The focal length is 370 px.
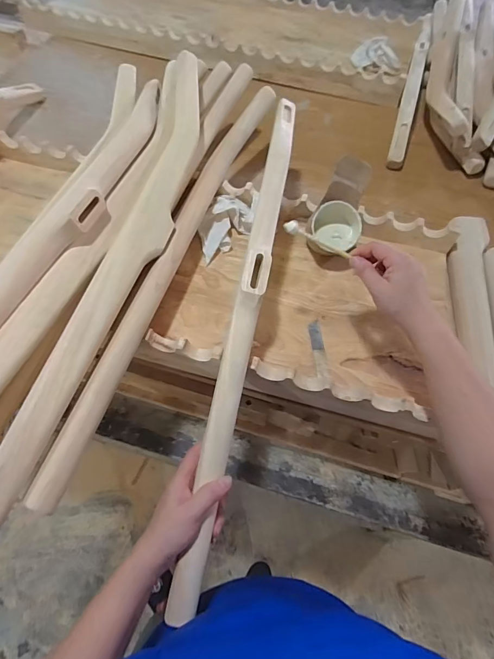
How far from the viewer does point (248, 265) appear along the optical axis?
0.48 metres

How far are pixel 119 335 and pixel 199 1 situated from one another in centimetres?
121.8

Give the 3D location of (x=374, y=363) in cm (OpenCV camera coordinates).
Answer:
(18.4, 4.9, 53.9)

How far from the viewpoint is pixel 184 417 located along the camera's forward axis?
70.4 centimetres

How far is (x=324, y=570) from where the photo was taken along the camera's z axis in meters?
1.19

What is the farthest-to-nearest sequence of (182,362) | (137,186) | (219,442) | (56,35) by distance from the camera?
(56,35)
(137,186)
(182,362)
(219,442)

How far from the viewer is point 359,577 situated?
1.21 metres

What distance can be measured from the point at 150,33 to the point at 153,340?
0.91m

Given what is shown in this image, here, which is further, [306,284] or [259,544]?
[259,544]

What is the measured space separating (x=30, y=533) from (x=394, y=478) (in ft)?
3.97

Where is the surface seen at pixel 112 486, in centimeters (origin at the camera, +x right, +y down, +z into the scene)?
(-46.8, 54.8, 130.6)

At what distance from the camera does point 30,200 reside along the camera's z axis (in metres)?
0.70

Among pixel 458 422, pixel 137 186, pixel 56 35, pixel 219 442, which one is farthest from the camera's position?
pixel 56 35

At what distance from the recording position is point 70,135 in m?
0.83

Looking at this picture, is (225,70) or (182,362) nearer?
(182,362)

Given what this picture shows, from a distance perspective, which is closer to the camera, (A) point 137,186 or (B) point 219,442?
(B) point 219,442

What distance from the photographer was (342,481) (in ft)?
2.13

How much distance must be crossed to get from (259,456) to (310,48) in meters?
1.05

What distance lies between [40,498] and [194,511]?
0.505 feet

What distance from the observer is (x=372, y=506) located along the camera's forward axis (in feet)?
2.05

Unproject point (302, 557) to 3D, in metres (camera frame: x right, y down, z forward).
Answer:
(0.174, 0.719, 1.183)

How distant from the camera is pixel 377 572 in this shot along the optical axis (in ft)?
3.98

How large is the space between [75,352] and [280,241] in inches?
15.15
